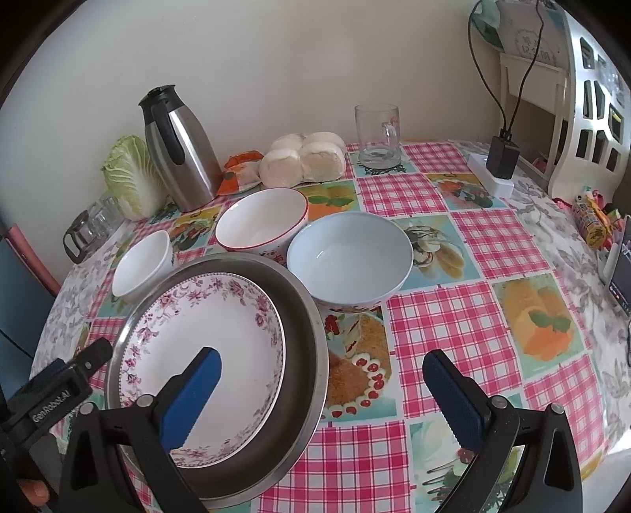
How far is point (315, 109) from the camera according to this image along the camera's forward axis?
0.468 metres

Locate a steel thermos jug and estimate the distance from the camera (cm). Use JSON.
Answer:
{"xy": [178, 146], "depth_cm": 30.9}

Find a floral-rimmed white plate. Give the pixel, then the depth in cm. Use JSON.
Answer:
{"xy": [209, 336], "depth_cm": 21.5}

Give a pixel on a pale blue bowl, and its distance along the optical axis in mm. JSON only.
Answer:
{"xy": [351, 257], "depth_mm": 247}

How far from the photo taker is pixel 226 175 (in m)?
0.413

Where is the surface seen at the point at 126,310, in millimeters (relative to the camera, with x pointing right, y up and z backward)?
(-311, -53, -297)

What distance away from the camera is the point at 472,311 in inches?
8.29

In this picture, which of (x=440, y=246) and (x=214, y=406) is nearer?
(x=214, y=406)

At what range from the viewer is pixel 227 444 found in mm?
134

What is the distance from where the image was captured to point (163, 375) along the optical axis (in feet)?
0.613

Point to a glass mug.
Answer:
(377, 136)

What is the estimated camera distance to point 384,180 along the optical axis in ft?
1.237

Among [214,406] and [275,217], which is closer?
[214,406]

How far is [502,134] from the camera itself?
256 millimetres

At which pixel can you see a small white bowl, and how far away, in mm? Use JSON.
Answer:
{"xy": [144, 264], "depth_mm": 310}

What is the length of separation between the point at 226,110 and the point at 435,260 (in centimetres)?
55.7

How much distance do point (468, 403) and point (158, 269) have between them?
0.311 m

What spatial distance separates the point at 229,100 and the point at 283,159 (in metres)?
0.281

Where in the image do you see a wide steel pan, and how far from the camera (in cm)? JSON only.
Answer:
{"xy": [304, 355], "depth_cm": 15.8}

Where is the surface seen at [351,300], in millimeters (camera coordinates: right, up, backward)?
(28, -20, -216)

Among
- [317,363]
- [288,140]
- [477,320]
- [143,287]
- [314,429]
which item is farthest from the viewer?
[288,140]

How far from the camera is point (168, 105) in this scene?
0.292 m

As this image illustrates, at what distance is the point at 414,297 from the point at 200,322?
8.65 inches
